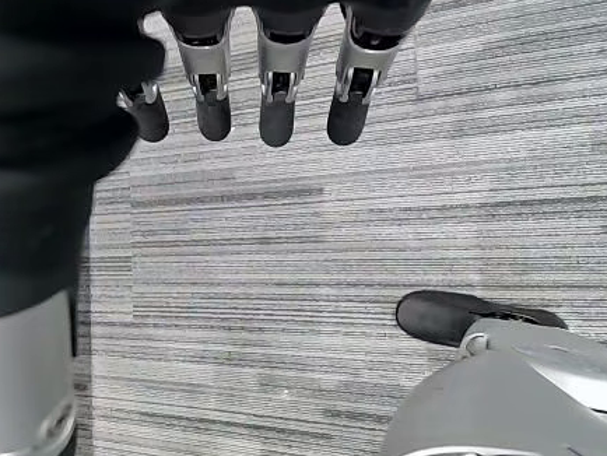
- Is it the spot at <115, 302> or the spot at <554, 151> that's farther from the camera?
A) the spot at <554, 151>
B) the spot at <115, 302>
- B
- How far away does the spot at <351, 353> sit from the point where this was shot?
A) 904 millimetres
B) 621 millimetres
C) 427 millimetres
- B
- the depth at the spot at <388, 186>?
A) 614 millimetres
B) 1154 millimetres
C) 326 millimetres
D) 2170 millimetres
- A
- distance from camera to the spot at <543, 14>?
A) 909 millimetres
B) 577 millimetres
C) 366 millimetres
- B
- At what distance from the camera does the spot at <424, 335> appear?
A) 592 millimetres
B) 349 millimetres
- A
